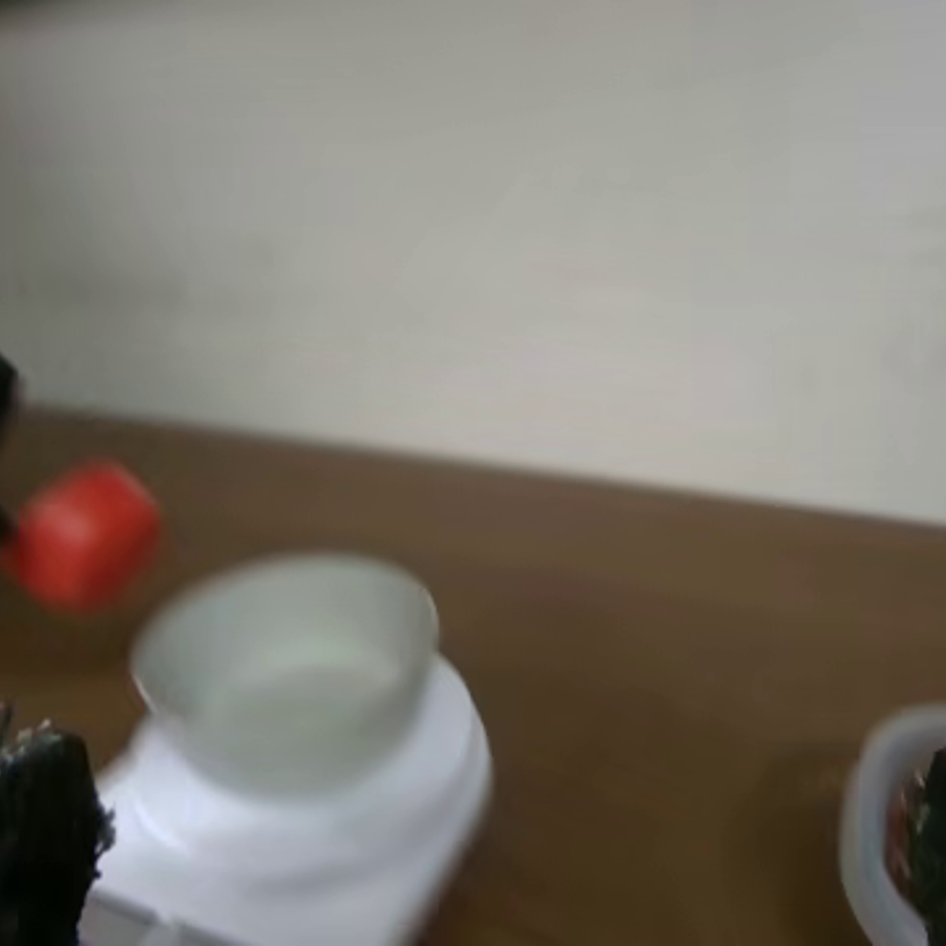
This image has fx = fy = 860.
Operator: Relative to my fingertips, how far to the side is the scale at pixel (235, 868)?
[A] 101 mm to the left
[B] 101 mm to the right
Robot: [A] 101 mm to the left
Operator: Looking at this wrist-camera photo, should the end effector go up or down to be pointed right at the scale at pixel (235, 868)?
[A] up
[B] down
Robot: [B] down
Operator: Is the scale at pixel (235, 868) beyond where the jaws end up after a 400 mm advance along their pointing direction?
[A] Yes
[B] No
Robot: [B] No
